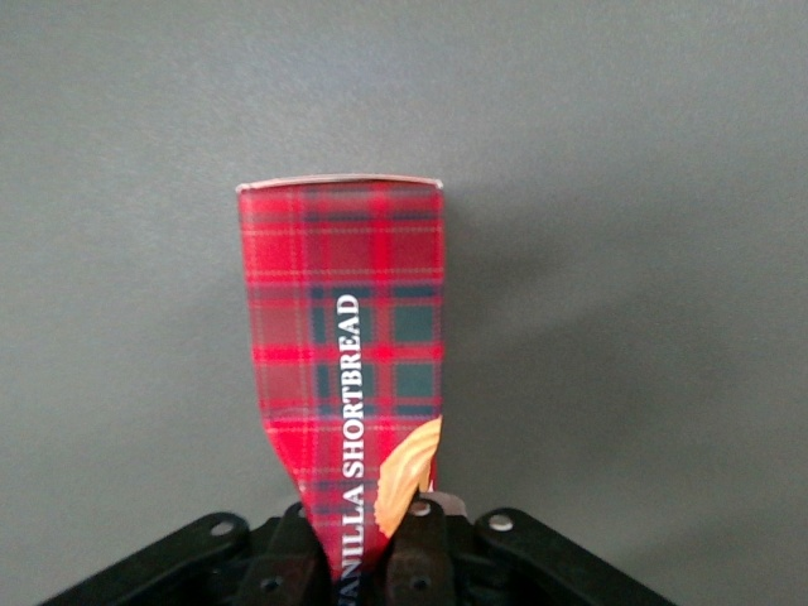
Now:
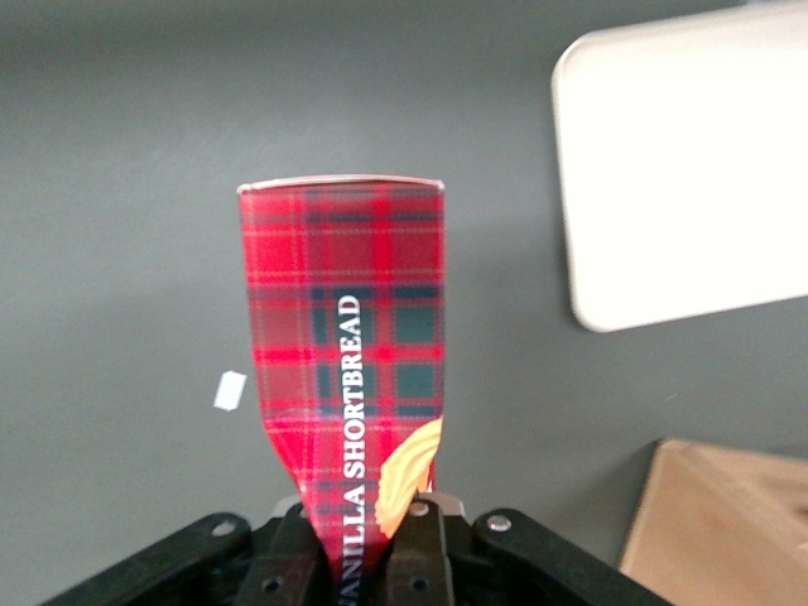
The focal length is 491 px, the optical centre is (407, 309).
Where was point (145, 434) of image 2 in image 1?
hidden
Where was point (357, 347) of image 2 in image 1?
moved
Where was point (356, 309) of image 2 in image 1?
moved
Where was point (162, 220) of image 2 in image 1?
[152, 61]
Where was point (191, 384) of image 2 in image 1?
hidden
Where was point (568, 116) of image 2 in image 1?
out of view
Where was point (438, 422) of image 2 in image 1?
moved
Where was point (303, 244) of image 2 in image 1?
moved
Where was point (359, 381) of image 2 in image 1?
moved
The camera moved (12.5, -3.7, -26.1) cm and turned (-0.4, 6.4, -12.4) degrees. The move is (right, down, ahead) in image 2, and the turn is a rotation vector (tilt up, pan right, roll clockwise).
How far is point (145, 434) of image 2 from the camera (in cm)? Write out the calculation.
Same point in image 1: hidden, so can't triangulate
Depth by eye ≈ 48.1 cm
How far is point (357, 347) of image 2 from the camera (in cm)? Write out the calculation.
Same point in image 1: it moved, so can't triangulate
Depth by eye ≈ 10.0 cm
